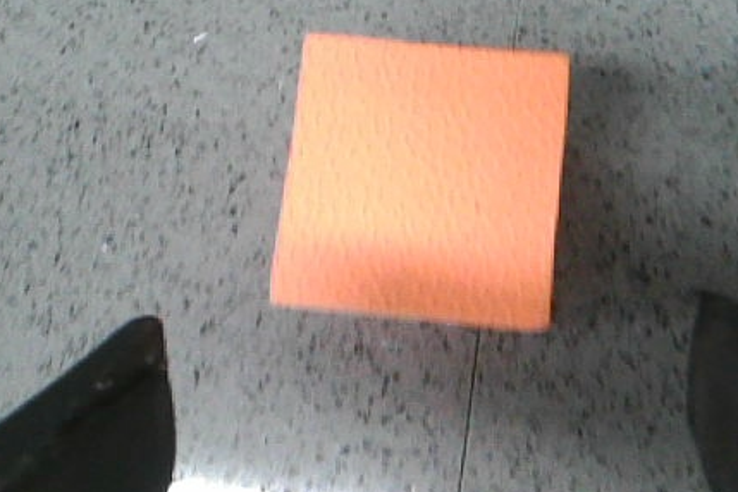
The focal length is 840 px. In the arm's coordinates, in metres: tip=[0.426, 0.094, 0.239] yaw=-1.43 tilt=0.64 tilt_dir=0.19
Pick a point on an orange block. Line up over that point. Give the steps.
Orange block: at (429, 145)
Where the gripper would land: (452, 376)
Gap right in the image ≈ -0.002 m
Gap up in the image ≈ 0.049 m
Image right, in the arm's axes = (cos(yaw), sin(yaw)) = (cos(-1.43), sin(-1.43)) = (0.140, -0.990)
Image up, in the arm's axes = (-sin(yaw), cos(yaw)) = (0.990, 0.140)
Move = gap right × image right + gap up × image up = -0.002 × (0.140, -0.990) + 0.049 × (0.990, 0.140) = (0.048, 0.009) m
New position = tip + move = (0.426, 0.094) + (0.048, 0.009) = (0.474, 0.103) m
Distance to move = √(0.048² + 0.009²) = 0.049 m
Lined up to begin with (within 0.02 m)? 0.049 ≥ 0.02, so no
